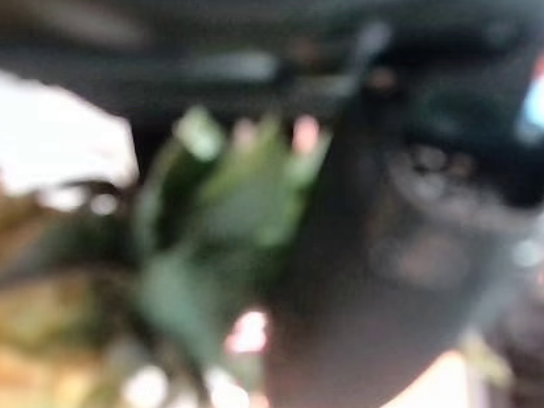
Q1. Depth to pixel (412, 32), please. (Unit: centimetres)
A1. about 5.1 cm

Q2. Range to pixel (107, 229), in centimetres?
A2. about 9.0 cm

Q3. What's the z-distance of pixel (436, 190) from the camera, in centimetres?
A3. about 4.9 cm

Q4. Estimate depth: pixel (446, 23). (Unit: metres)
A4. about 0.050 m

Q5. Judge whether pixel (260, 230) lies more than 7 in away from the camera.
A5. no

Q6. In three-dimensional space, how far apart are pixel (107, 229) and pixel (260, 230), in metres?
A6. about 0.037 m

